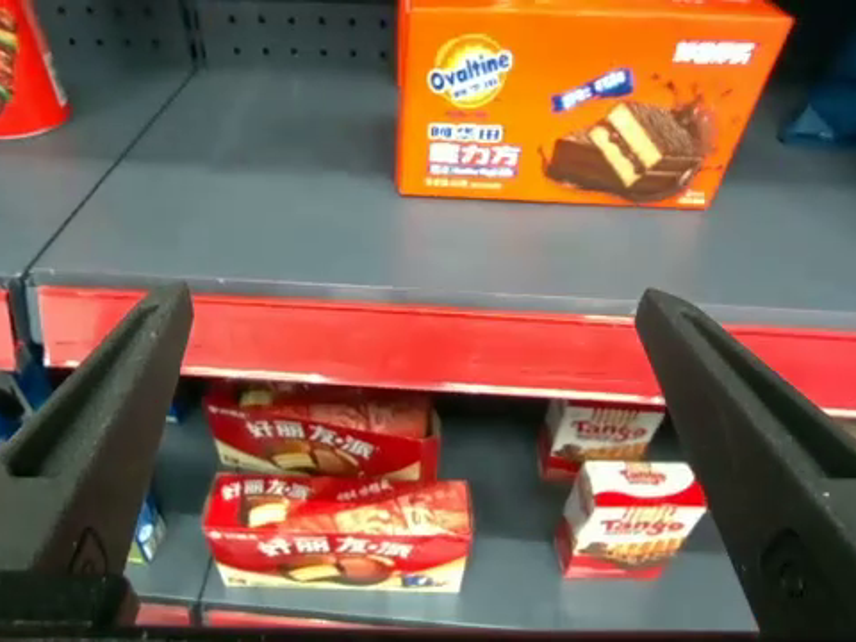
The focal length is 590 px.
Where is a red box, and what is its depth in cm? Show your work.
Pixel: (302, 532)
Edge pixels: (203, 528), (471, 536)
Size in the image = √((471 − 203)² + (536 − 528)²) = 268 px
Actual size ≈ 23.3 cm
Distance = focal length × actual size ÷ size in the image = 590 × 23.3 ÷ 268 = 51.3 cm
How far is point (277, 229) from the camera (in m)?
0.30
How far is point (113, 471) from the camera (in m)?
0.08
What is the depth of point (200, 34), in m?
0.47
